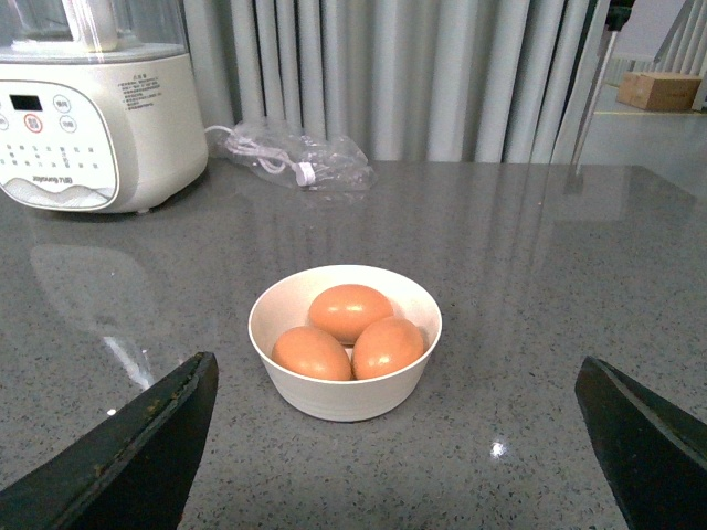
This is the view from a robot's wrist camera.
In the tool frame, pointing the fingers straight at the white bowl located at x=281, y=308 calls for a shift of 2.3 in to the left and 4.1 in down.
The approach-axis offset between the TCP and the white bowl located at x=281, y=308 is 6.7 in.
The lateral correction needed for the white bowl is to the left.
